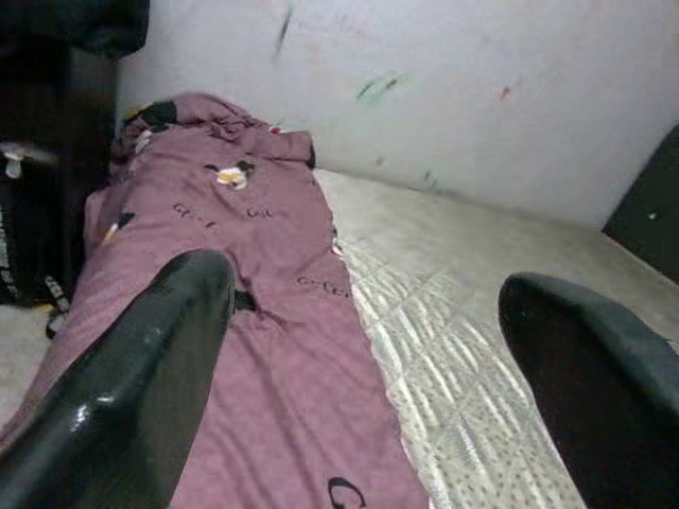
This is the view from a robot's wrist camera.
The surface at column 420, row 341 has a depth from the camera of 76.2 cm.
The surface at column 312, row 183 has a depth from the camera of 114.6 cm.
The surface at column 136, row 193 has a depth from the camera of 87.6 cm.
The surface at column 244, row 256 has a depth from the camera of 77.5 cm.
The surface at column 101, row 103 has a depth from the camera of 104.0 cm.
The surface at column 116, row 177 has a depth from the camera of 109.0 cm.
